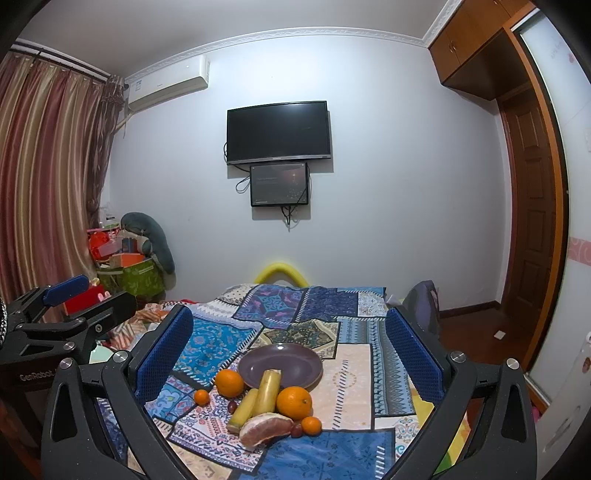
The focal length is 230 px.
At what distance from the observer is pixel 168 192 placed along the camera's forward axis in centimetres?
165.4

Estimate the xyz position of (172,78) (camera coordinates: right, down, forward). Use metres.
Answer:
(-0.984, -1.410, 1.361)

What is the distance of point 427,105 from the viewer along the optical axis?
132.8cm

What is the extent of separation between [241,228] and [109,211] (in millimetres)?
1361

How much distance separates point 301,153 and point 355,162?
38.7cm

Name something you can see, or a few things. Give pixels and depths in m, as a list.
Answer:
- purple plate (291,360): 0.515 m

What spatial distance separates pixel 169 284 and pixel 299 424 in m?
1.817

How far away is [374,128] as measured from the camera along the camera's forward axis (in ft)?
4.676

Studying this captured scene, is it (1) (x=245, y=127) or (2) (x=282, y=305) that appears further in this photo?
(1) (x=245, y=127)

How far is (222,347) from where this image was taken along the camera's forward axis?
573 mm

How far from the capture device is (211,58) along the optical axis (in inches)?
56.28

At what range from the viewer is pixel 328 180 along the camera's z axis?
1.524 m

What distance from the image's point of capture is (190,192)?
1.638 m

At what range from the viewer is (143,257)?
1.534 m

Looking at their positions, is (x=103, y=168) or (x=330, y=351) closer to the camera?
(x=330, y=351)

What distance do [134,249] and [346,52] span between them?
2304mm

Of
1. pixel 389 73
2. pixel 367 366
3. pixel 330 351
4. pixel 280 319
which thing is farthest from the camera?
pixel 389 73

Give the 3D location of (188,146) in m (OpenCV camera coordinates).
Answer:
(-0.803, -0.787, 1.585)
